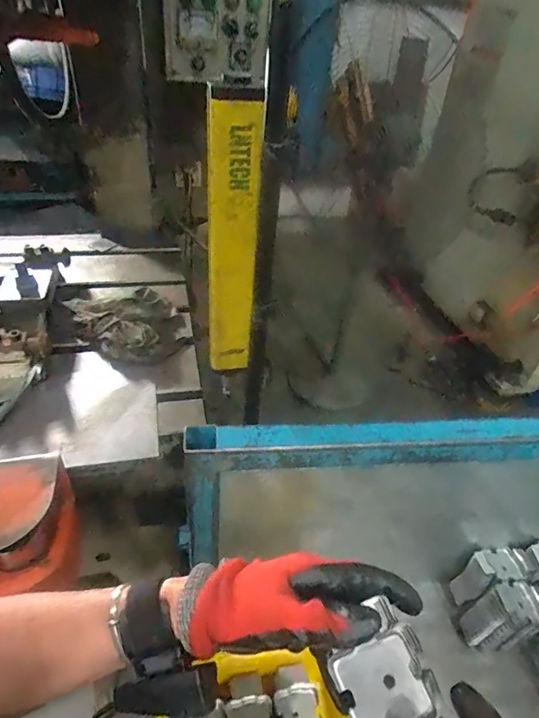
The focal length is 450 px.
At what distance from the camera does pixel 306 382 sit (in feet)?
8.03

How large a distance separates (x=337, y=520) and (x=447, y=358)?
70.17 inches

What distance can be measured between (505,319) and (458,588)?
1.42 m

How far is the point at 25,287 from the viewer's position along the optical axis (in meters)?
0.78

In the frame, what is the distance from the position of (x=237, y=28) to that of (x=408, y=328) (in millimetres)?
1748

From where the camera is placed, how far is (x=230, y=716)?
56.8cm

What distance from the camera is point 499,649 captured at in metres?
0.72

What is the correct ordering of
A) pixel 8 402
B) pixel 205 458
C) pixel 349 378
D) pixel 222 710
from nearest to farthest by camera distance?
pixel 205 458, pixel 222 710, pixel 8 402, pixel 349 378

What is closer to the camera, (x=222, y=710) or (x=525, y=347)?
(x=222, y=710)

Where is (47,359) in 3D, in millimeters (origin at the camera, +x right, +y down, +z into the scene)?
(-369, 1, 742)

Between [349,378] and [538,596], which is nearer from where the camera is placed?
[538,596]

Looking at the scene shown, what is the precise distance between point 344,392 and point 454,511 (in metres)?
1.76

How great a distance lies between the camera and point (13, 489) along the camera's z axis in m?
0.55

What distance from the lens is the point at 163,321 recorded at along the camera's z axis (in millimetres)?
902

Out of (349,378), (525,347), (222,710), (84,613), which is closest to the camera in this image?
(84,613)

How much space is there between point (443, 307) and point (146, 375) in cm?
194.5

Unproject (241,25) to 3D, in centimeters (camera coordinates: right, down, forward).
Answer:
(-5.8, -69.3, 92.9)

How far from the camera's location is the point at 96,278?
97.6 cm

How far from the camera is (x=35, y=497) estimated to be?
54.1 centimetres

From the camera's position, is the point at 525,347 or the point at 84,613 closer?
the point at 84,613

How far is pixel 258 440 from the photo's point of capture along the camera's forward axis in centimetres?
52.7

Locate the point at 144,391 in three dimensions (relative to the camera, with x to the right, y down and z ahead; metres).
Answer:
(-0.208, 0.055, 0.747)

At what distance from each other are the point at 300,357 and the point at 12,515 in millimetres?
2006
